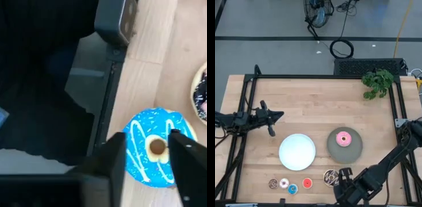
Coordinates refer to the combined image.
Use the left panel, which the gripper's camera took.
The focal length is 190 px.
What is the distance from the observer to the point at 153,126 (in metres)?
0.183

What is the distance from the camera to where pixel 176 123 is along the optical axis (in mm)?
177

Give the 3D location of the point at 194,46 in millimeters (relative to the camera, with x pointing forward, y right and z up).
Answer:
(193, 100, 63)

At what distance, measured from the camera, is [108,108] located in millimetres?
223

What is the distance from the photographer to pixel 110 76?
22.1cm

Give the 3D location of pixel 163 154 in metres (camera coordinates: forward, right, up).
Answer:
(0.188, 0.063, -0.053)

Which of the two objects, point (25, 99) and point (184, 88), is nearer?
point (184, 88)

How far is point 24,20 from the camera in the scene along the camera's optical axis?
46.5cm

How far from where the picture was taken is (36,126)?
40.6cm

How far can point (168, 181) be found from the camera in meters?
0.180

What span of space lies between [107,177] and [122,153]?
0.027m

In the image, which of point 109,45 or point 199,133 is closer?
point 199,133

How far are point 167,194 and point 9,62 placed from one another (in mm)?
425

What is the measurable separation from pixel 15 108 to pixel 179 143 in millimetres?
402

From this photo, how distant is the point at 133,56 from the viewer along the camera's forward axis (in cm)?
21.2

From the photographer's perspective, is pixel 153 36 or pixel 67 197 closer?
pixel 67 197

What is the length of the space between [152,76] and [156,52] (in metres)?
0.028

